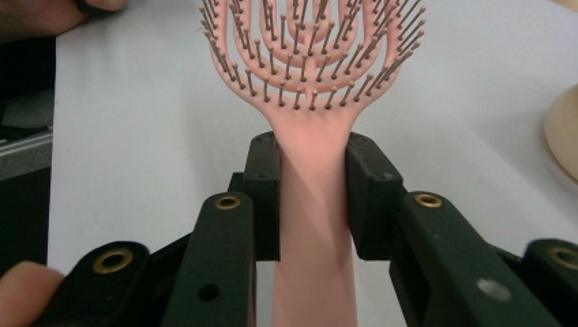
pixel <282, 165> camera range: 98 mm.
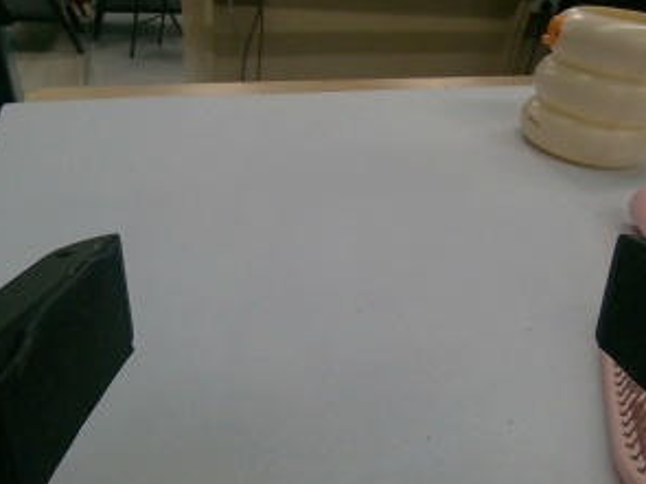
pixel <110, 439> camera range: 143 mm.
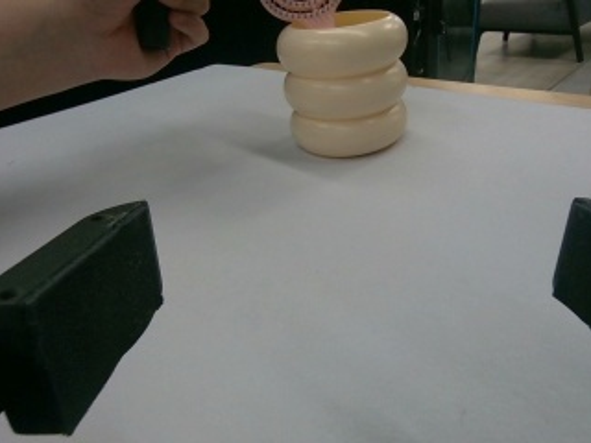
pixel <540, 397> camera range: 139 mm.
